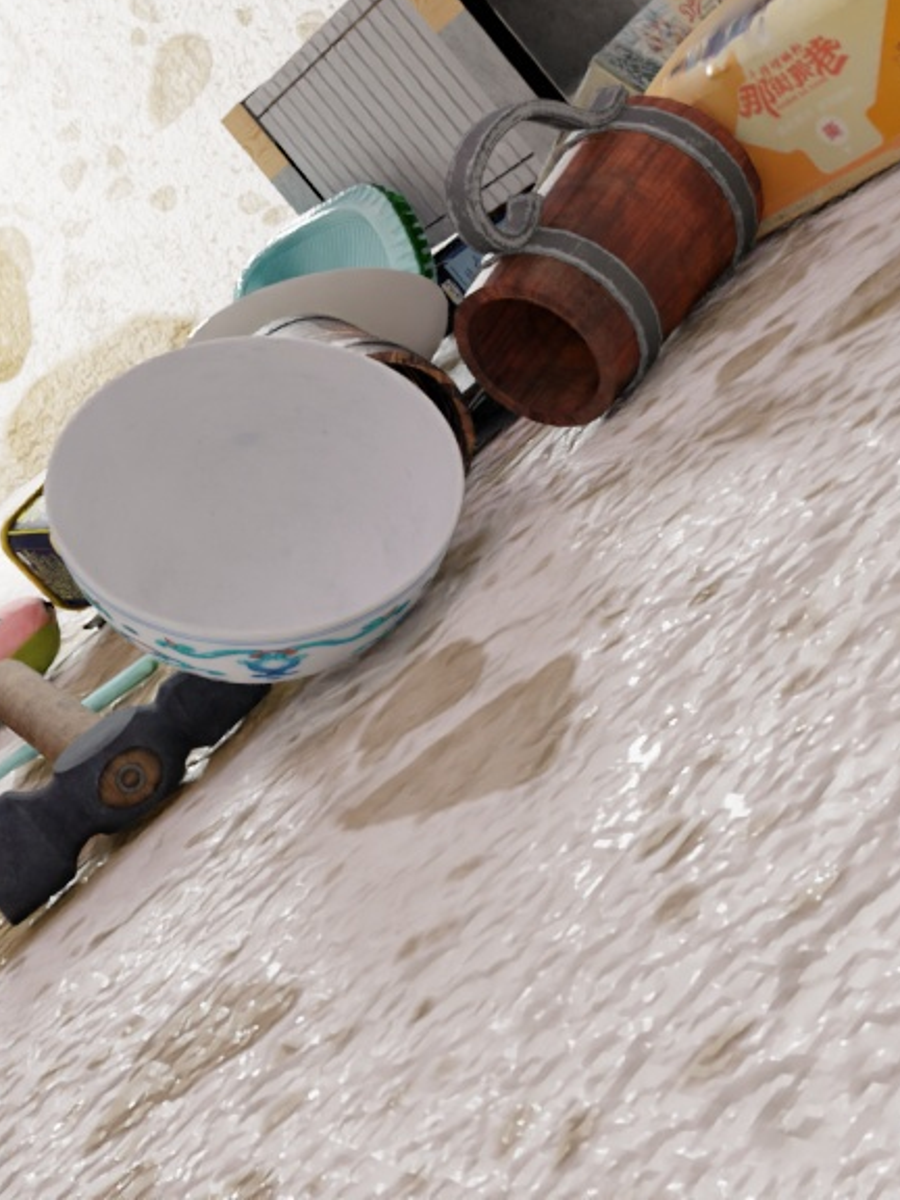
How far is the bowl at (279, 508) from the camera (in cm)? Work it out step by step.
Edges: (45, 501), (464, 501)
Physical size: about 14.9 cm
Size in the image = 464 - 45 = 419 px
Focal length: about 1910 px
Depth = focal length * physical size / size in the image = 1910 * 14.9 / 419 = 67.9 cm
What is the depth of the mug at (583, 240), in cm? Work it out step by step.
Edges: (568, 102), (568, 426)
Physical size: about 12.0 cm
Size in the image = 426 - 102 = 324 px
Depth = focal length * physical size / size in the image = 1910 * 12.0 / 324 = 70.7 cm
